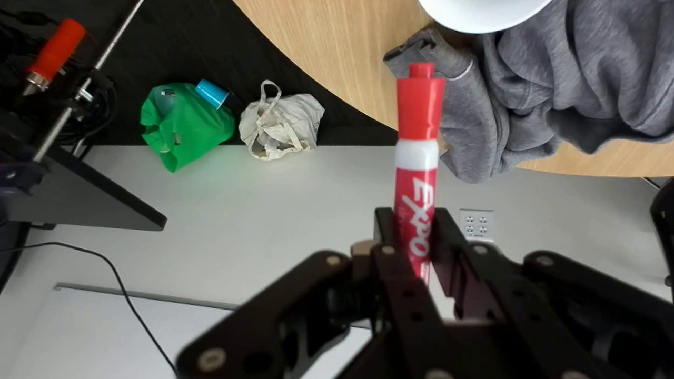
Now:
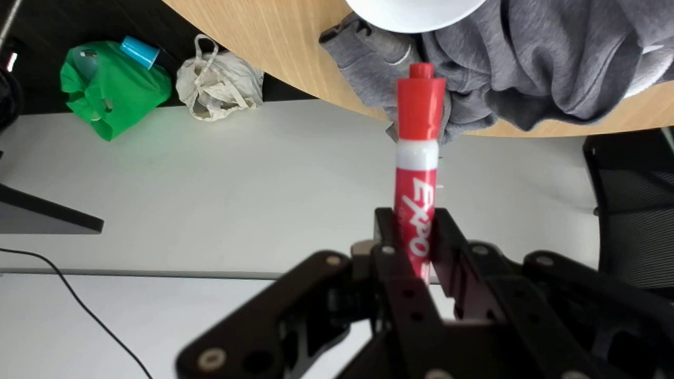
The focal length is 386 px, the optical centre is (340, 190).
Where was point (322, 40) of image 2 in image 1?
[386, 58]
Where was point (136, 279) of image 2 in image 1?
[178, 305]
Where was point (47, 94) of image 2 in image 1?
[123, 129]
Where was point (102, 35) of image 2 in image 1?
[182, 77]
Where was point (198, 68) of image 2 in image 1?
[261, 110]
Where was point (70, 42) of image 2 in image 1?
[154, 82]
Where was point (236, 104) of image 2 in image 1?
[291, 145]
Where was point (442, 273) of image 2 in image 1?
on the gripper
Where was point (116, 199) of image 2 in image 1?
[171, 227]
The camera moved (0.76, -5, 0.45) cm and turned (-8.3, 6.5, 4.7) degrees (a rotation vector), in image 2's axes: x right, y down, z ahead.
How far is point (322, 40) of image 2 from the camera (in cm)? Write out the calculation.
Match in image 1: (386, 58)
Lens distortion: small
Corrected for the turn = (386, 58) rotated by (8.3, -6.5, -4.7) degrees = (330, -9)
Disparity in y = -9 − 40 = -49 px
Pixels from centre = -9 − 190 = -199 px
Depth = (focal length × move down − pixels from centre × move ahead) ÷ disparity = (386 × (-5) − (-199) × 0.45) ÷ (-49) = (-1930 − (-89.55)) ÷ (-49) = -1840.45 ÷ (-49) = 37.6 cm
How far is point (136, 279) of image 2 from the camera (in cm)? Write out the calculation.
Match in image 1: (178, 305)
Lens distortion: small
Corrected for the turn = (178, 305) rotated by (8.3, -6.5, -4.7) degrees = (139, 266)
Disparity in y = 266 − 279 = -13 px
Pixels from centre = 266 − 190 = 76 px
Depth = (focal length × move down − pixels from centre × move ahead) ÷ disparity = (386 × (-5) − 76 × 0.45) ÷ (-13) = (-1930 − 34.2) ÷ (-13) = -1964.2 ÷ (-13) = 151.1 cm
